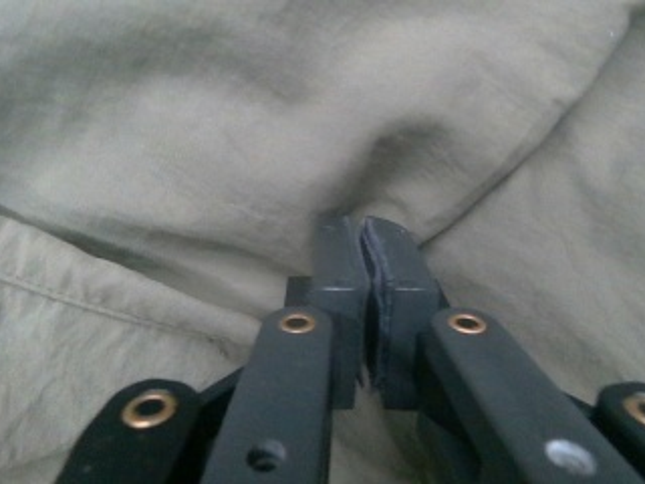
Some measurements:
(1) What distance is the point at (375, 55) from the camera at?
Solution: Approximately 13.2 cm
(2) What distance is the cloth at (198, 152) from the camera at?
Solution: Approximately 13.4 cm
(3) Less than 6.8 cm from the camera: is that where the point at (156, 99) is? True or false?
Solution: False
(4) How far does the camera sit from the point at (283, 370)?
Solution: Approximately 6.3 cm
(5) Of the two, the point at (309, 372) and the point at (303, 91), which one is farther back?
Solution: The point at (303, 91)
